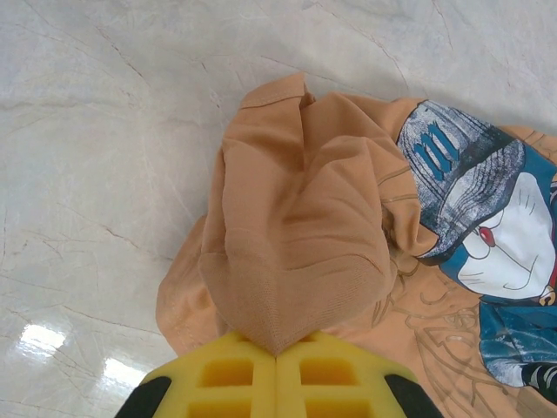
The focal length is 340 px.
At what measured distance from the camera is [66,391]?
0.683ft

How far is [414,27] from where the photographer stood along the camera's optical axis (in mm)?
262

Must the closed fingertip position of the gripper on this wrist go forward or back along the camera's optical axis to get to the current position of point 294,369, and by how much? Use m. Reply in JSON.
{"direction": "back", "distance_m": 0.027}

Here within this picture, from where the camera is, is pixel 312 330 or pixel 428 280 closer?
pixel 312 330

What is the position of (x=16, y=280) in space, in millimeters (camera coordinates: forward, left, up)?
(201, 153, -42)

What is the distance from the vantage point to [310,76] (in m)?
0.243

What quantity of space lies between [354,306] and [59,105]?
209 millimetres

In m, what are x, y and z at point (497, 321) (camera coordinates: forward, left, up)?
(0.267, -0.177, -0.088)

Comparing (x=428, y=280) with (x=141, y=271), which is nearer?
(x=141, y=271)

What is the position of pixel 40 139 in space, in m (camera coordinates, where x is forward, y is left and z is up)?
(0.203, 0.140, 0.042)

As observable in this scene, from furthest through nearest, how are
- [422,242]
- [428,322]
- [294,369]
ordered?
1. [428,322]
2. [422,242]
3. [294,369]

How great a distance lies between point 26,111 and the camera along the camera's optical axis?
201mm

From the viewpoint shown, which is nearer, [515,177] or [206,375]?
[206,375]

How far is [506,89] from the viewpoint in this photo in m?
0.283

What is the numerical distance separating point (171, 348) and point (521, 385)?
0.934ft

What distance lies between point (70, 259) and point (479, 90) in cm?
32.8

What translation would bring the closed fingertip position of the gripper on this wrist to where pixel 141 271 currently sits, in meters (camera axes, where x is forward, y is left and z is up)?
(0.125, 0.085, -0.004)

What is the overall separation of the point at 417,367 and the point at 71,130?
291mm

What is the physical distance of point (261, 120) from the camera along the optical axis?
200 millimetres

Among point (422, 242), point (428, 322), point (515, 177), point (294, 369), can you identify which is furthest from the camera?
point (428, 322)

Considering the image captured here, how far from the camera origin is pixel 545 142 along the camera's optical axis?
275 millimetres

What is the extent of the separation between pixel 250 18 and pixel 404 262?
200mm

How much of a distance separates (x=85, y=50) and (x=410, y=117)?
0.688 feet

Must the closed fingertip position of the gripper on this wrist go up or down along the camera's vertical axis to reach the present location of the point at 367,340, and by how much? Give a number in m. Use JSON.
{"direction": "down", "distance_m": 0.060}

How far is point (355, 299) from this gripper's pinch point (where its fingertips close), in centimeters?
2.5

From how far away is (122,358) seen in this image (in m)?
0.216

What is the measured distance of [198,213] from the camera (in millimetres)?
226
